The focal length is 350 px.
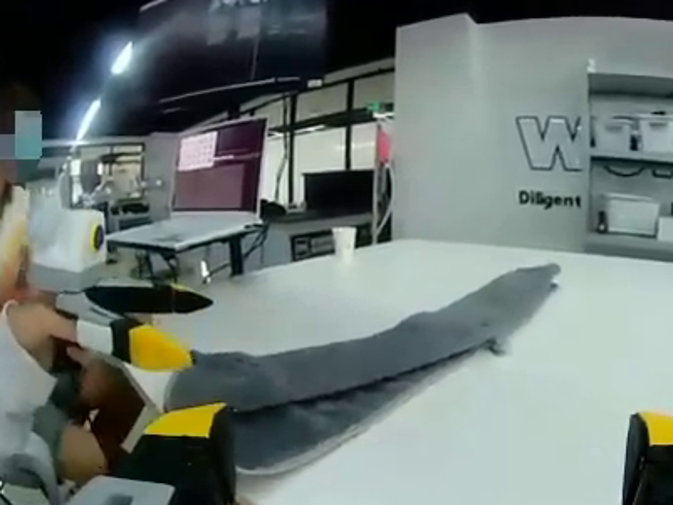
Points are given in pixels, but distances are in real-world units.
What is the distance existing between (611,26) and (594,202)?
1575 millimetres

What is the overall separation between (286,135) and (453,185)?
2.900 metres

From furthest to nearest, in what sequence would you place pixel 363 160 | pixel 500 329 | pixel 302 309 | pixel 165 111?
pixel 363 160 → pixel 165 111 → pixel 302 309 → pixel 500 329

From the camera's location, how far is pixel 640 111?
178.8cm

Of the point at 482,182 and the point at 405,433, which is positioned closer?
the point at 405,433

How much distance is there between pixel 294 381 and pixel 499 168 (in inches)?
110.99

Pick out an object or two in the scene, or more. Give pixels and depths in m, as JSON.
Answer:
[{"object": "paper cup", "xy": [344, 240], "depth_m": 1.050}, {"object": "table", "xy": [618, 373], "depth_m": 0.289}, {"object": "towel", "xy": [366, 364], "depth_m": 0.379}]

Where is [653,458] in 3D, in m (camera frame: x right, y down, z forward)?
(0.078, 0.056, 0.052)

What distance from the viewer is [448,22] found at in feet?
8.605

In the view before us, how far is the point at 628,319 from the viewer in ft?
1.400

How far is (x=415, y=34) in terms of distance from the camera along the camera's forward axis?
283.3 cm

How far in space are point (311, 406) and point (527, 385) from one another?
8.69 inches

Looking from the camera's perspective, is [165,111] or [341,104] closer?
[165,111]

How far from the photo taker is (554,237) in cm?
244.6

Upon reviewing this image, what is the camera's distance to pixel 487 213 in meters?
2.788

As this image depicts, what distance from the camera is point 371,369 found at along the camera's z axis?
369 mm

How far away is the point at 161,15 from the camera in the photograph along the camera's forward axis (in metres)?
0.736

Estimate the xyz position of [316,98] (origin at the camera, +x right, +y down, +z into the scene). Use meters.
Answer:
(-0.347, -2.054, 4.472)
